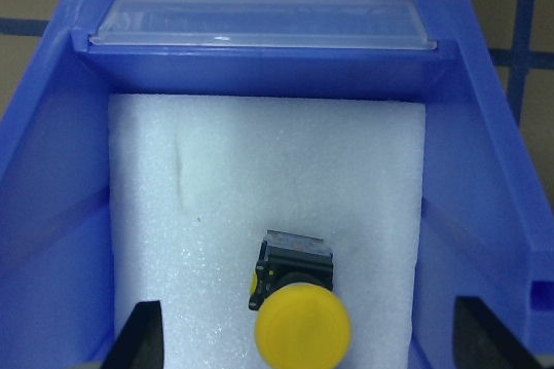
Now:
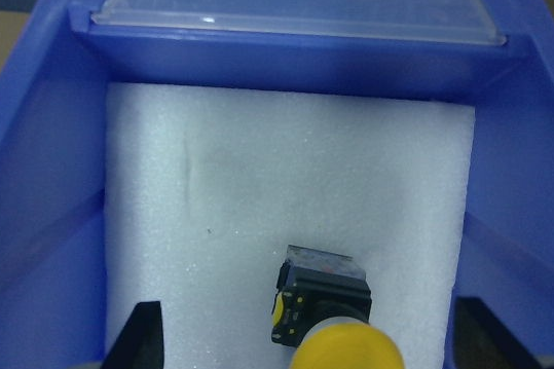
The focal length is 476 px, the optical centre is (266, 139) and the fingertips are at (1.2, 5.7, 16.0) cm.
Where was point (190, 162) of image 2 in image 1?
[180, 161]
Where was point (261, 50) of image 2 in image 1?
[234, 62]
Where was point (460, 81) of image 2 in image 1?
[408, 82]
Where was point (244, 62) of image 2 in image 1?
[221, 72]
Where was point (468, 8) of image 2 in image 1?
[405, 19]
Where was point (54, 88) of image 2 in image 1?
[61, 100]
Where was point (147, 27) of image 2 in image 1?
[137, 46]
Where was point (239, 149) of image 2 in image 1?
[222, 148]
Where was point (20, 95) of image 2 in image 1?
[31, 107]
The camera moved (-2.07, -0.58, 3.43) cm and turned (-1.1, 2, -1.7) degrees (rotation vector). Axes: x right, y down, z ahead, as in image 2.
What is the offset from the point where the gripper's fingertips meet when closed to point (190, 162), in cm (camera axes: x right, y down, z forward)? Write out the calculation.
Match in image 1: (180, 161)
Lens distortion: small
With the camera's turn undone = (180, 161) rotated by (1.1, -2, 1.7) degrees = (162, 149)
Parallax in x = 162 − 190 = -28 px
Pixels from centre = 162 − 266 = -104 px
Depth = (focal length × move right − pixels from centre × move ahead) ÷ parallax = (476 × (-2.07) − (-104) × 3.43) ÷ (-28) = (-985.32 − (-356.72)) ÷ (-28) = -628.6 ÷ (-28) = 22.4 cm
Right of the camera = (x − centre x) × depth ÷ focal length = (190 − 266) × 22.4 ÷ 476 = -3.6 cm
Down from the camera = (y − centre y) × depth ÷ focal length = (162 − 139) × 22.4 ÷ 476 = 1.1 cm
From the fingertips = (right, down, depth) − fingertips = (-3.6, 1.1, 22.4) − (1.2, 5.7, 16.0) = (-4.8, -4.6, 6.4) cm
Between the fingers? no
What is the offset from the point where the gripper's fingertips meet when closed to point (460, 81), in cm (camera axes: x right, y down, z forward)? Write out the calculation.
Match in image 1: (408, 82)
Lens distortion: small
With the camera's turn undone = (408, 82) rotated by (1.1, -2, 1.7) degrees = (392, 77)
Parallax in x = 392 − 460 = -68 px
Pixels from centre = 392 − 266 = 126 px
Depth = (focal length × move right − pixels from centre × move ahead) ÷ parallax = (476 × (-2.07) − 126 × 3.43) ÷ (-68) = (-985.32 − 432.18) ÷ (-68) = -1417.5 ÷ (-68) = 20.8 cm
Right of the camera = (x − centre x) × depth ÷ focal length = (460 − 266) × 20.8 ÷ 476 = 8.5 cm
Down from the camera = (y − centre y) × depth ÷ focal length = (81 − 139) × 20.8 ÷ 476 = -2.5 cm
From the fingertips = (right, down, depth) − fingertips = (8.5, -2.5, 20.8) − (1.2, 5.7, 16.0) = (7.3, -8.2, 4.8) cm
Between the fingers? no
